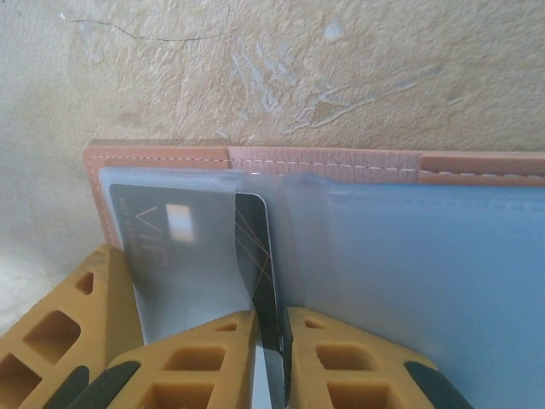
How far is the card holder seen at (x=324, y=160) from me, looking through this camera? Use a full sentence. Looking through the camera, the card holder seen at (x=324, y=160) is about 7.2 centimetres away.
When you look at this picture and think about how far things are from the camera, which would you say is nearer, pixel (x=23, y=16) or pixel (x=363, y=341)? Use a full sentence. Looking at pixel (x=23, y=16) and pixel (x=363, y=341), the camera sits closer to pixel (x=363, y=341).
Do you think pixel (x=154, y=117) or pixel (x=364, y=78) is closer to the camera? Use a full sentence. Of pixel (x=154, y=117) and pixel (x=364, y=78), the lower depth value goes to pixel (x=364, y=78).
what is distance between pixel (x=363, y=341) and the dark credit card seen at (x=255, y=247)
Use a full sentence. The actual distance between pixel (x=363, y=341) and the dark credit card seen at (x=255, y=247) is close to 3.3 centimetres.
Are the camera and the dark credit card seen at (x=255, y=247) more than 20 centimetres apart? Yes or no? No
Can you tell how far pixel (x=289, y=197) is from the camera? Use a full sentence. The camera's distance to pixel (x=289, y=197) comes out to 7.6 centimetres.
